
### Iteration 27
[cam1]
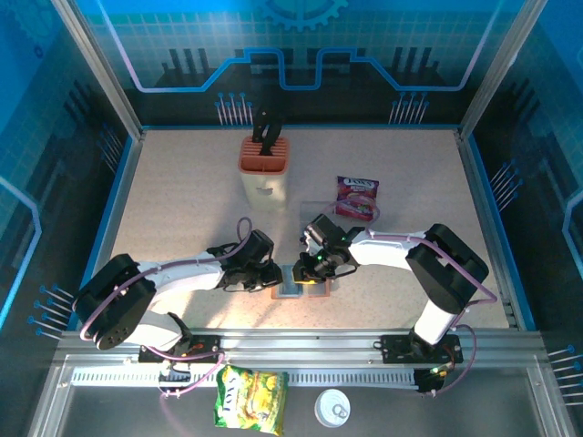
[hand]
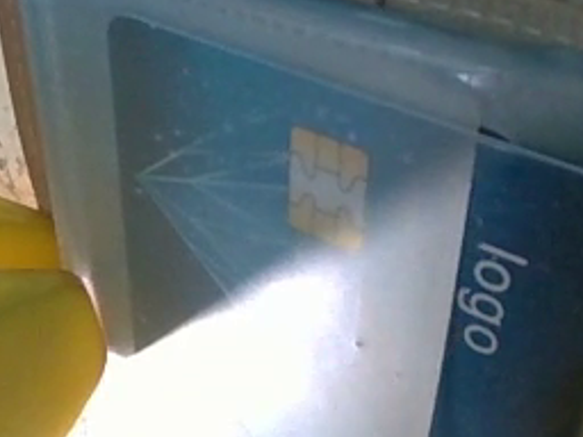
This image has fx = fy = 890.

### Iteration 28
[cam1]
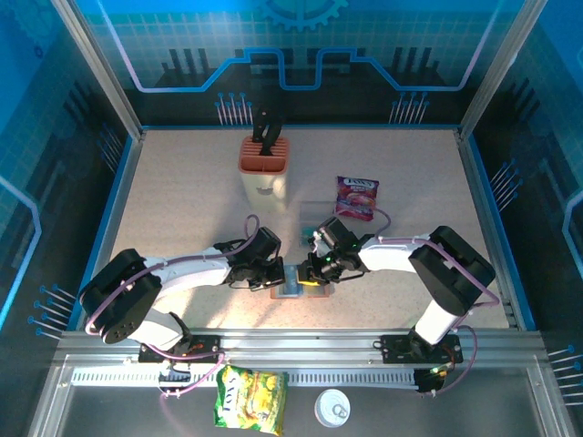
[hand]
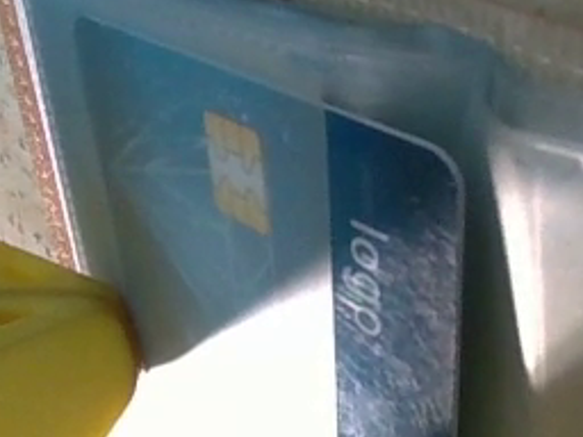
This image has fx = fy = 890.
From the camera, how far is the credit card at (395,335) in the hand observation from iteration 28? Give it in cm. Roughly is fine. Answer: Approximately 8 cm.
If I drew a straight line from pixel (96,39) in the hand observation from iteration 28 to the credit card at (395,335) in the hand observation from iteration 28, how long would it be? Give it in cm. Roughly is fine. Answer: I get 5 cm.
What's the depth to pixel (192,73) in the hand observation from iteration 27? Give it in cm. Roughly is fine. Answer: 9 cm.
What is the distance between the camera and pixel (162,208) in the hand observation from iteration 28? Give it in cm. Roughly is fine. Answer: That's 10 cm.
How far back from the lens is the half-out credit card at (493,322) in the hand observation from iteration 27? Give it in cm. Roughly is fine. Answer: Looks like 7 cm.
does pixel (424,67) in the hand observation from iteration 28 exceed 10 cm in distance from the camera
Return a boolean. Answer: False
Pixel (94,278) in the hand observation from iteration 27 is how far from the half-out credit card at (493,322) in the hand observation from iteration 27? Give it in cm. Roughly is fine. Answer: Looks like 6 cm.
